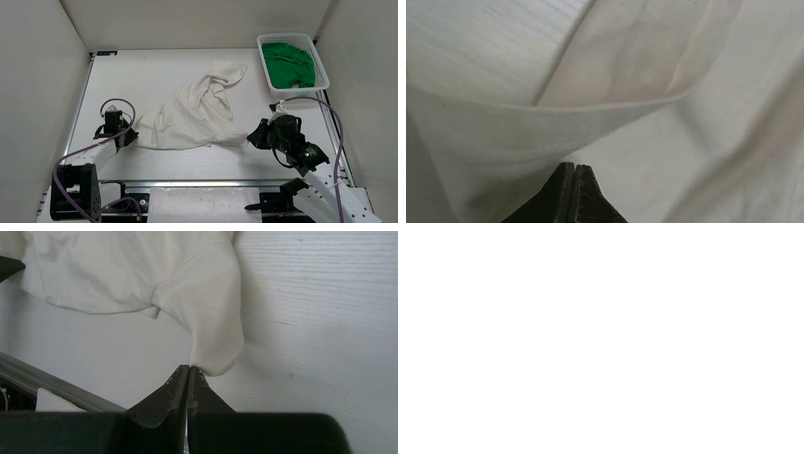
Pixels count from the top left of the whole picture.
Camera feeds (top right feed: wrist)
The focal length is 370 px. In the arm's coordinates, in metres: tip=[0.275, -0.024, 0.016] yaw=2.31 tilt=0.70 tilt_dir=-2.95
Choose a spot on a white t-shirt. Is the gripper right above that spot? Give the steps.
White t-shirt: at (781, 91)
Where the gripper would land: (568, 165)
Offset right in the picture ≈ 0.103 m
Offset up in the picture ≈ 0.027 m
Picture right, in the arm's axes = (cos(yaw), sin(yaw)) = (cos(2.31), sin(2.31)) = (-0.674, 0.739)
Picture up, in the arm's axes = (-sin(yaw), cos(yaw)) = (-0.739, -0.674)
Move = offset right · picture right + offset up · picture up = 0.103 · (-0.674, 0.739) + 0.027 · (-0.739, -0.674) = (-0.089, 0.058) m
Goal = tip + move = (0.275, -0.024) + (-0.089, 0.058) = (0.186, 0.034) m
Length of the move = √((-0.089)² + 0.058²) = 0.106 m
Lined up (within 0.02 m)? 0.106 ≥ 0.02, so no
